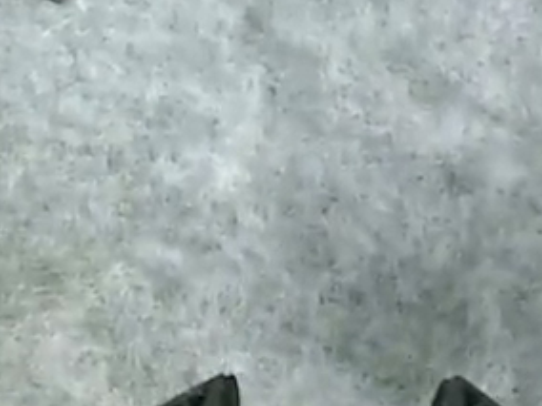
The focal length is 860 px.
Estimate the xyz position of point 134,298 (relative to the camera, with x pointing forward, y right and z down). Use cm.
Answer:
(15.9, -2.5, 1.8)

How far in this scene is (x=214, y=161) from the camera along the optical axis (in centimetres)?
16.1

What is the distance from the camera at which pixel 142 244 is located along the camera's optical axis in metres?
0.160

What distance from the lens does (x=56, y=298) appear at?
0.524 ft

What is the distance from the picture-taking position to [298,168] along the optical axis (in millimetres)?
161

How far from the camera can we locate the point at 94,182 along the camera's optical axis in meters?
0.162

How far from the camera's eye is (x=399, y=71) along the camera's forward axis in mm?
163

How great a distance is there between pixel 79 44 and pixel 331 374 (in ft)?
0.252

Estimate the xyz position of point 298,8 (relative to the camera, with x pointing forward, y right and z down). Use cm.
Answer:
(16.4, 0.5, -3.6)

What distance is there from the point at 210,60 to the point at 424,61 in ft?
0.131

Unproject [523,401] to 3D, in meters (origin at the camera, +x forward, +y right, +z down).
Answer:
(0.157, 0.047, 0.037)

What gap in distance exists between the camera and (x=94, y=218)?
16.1cm

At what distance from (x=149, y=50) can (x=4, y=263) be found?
48 mm

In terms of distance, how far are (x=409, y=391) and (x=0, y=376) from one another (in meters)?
0.075

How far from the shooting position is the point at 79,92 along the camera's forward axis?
163mm

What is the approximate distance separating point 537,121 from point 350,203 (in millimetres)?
38

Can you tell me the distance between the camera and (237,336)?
158 mm
